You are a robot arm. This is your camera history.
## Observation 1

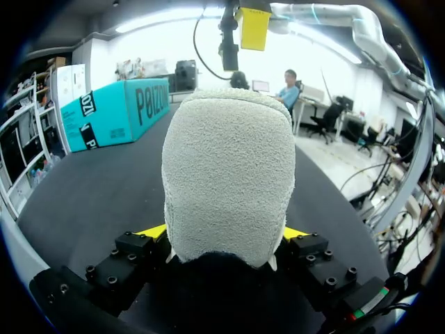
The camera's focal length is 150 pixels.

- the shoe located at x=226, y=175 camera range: 57 mm
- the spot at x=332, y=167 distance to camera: 1719 mm
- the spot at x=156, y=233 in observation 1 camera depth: 82 mm
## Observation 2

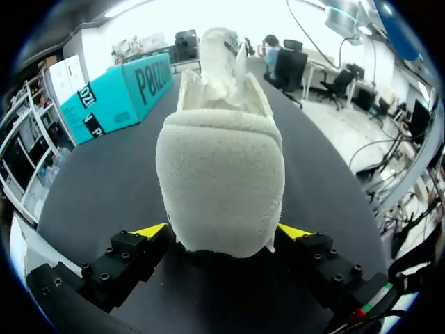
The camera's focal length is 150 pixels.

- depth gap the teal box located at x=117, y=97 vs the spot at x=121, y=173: 46 mm
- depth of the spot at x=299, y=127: 248 mm
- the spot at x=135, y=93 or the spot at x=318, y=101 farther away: The spot at x=318, y=101
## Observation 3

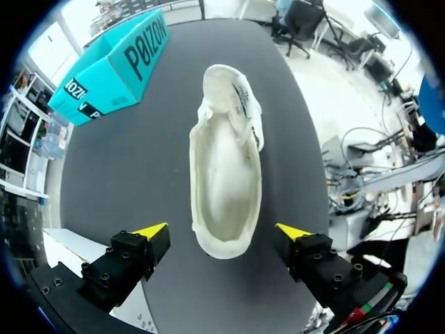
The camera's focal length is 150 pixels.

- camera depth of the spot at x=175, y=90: 289 mm
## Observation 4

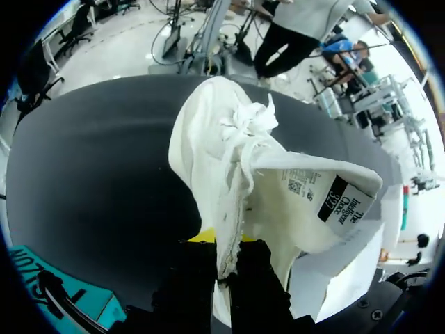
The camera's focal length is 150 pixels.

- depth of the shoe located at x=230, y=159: 85 mm
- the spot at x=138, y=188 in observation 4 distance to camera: 181 mm
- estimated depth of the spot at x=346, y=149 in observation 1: 2393 mm
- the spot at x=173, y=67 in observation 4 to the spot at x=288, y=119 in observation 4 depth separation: 455 mm
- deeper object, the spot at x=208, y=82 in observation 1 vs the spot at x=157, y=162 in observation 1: The spot at x=208, y=82 in observation 1
